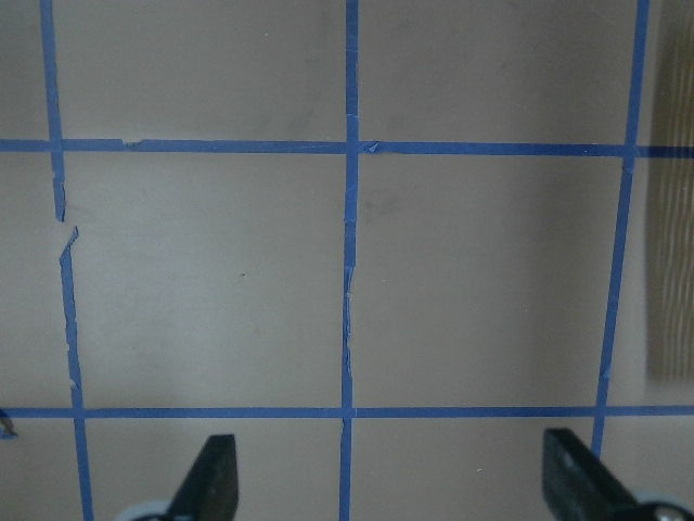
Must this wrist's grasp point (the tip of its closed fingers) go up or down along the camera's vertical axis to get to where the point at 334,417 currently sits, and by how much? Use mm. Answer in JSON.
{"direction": "down", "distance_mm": 89}

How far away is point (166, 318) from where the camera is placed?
1.458ft

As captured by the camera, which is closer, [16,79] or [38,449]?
[16,79]

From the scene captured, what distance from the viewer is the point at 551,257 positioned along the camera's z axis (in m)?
0.45

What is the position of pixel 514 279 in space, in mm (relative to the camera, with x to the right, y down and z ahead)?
(144, 20, 448)

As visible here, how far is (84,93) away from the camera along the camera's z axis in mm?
407

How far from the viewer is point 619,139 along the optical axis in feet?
1.40

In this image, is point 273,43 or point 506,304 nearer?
point 273,43

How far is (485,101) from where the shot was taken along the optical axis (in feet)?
1.38

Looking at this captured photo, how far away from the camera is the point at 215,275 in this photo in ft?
1.44

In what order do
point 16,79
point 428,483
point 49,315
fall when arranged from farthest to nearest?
1. point 428,483
2. point 49,315
3. point 16,79

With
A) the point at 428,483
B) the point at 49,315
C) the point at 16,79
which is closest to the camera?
the point at 16,79

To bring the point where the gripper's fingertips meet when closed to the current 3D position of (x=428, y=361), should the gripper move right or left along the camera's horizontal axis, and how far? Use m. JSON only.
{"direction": "right", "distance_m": 0.058}

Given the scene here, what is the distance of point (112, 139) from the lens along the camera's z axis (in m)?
0.41

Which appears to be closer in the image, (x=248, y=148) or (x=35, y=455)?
(x=248, y=148)

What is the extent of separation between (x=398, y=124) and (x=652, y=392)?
1.133ft

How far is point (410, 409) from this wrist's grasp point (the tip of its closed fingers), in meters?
0.32

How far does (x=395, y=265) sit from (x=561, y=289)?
0.15 m

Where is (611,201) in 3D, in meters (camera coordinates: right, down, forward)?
(0.225, -0.049, 0.437)

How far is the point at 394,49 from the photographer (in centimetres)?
40.9

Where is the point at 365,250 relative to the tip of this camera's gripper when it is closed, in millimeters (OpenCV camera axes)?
(0, -66, 279)

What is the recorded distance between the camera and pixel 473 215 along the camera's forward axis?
1.431 ft

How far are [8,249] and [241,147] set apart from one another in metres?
0.22

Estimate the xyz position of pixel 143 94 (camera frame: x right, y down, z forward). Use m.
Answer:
(-0.172, -0.133, 0.409)

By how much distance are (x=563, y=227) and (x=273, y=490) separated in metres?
0.36

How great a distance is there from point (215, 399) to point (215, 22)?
325 millimetres

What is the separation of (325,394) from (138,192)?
0.796 ft
